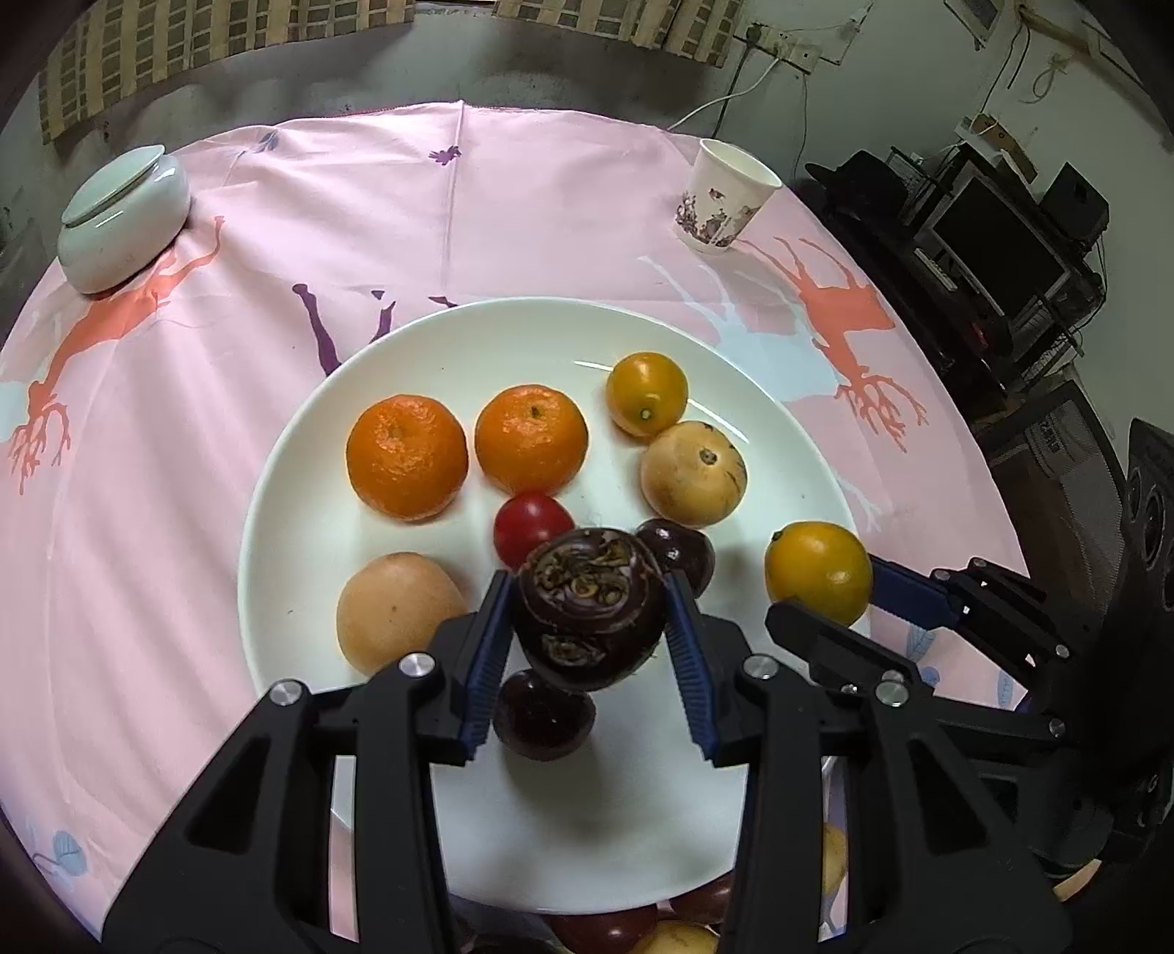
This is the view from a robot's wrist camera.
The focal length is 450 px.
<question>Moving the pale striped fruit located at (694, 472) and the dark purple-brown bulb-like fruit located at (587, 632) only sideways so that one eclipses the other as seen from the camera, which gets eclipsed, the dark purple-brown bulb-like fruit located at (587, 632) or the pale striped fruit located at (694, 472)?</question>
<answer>The pale striped fruit</answer>
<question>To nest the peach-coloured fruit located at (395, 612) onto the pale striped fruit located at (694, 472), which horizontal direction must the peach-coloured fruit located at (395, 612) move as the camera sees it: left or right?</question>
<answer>Right</answer>
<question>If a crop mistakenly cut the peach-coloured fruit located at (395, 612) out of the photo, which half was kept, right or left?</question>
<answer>Right</answer>
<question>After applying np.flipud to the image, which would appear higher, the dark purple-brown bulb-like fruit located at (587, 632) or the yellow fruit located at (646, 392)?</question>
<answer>The dark purple-brown bulb-like fruit</answer>
